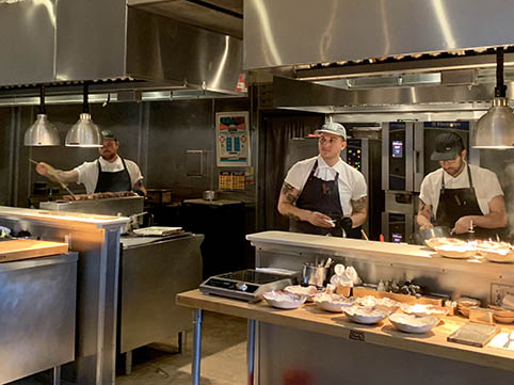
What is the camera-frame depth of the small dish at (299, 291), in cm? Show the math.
Edge pixels: (286, 286), (313, 297)
True span parallel to the image plane: about 16.1 cm
Apparent span = sqrt((313 - 286)^2 + (297 - 286)^2) = 29 px
Focal length: about 580 px
Distance from the camera = focal length * true span / apparent span = 580 * 16.1 / 29 = 322.0 cm
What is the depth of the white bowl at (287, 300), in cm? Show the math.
Edge pixels: (263, 295), (305, 302)
True span parallel to the image plane: about 21.5 cm
Apparent span = sqrt((305 - 263)^2 + (302 - 295)^2) = 43 px
Distance from the camera = focal length * true span / apparent span = 580 * 21.5 / 43 = 290.0 cm
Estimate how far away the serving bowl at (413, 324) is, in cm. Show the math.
Edge pixels: (388, 318), (438, 323)
True span parallel to the image plane: about 22.5 cm
Apparent span = sqrt((438 - 388)^2 + (323 - 318)^2) = 50 px
Distance from the camera = focal length * true span / apparent span = 580 * 22.5 / 50 = 261.0 cm
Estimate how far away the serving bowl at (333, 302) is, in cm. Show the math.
Edge pixels: (314, 298), (353, 302)
True span parallel to the image plane: about 19.7 cm
Apparent span = sqrt((353 - 314)^2 + (302 - 298)^2) = 39 px
Distance from the camera = focal length * true span / apparent span = 580 * 19.7 / 39 = 293.0 cm
